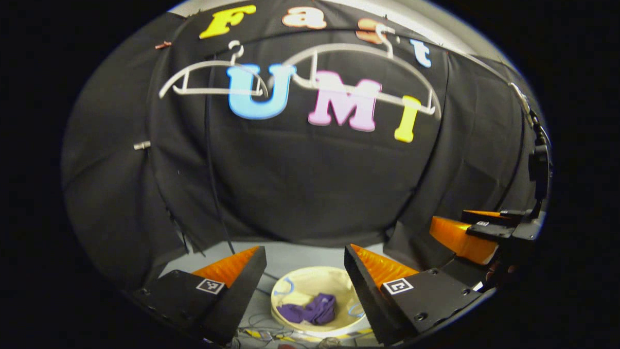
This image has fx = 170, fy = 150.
Could you figure out which of point x=229, y=92 and point x=201, y=238 is farther away?
A: point x=229, y=92 B: point x=201, y=238
Answer: B
Given 0.7m, is point x=388, y=246 nearer the camera than that?
A: No B: Yes
Answer: A
which of point x=309, y=264 and point x=250, y=91 does the camera see from farther away
A: point x=309, y=264 B: point x=250, y=91
Answer: A
I want to know how far point x=273, y=132 is from the camera.
A: 1.195m B: 0.741m C: 1.927m
Answer: B
what is distance of point x=347, y=120 to the camera
A: 1.246m B: 0.738m
Answer: B
what's the real distance point x=201, y=238 to point x=388, y=246
A: 1.467m B: 0.774m
Answer: A
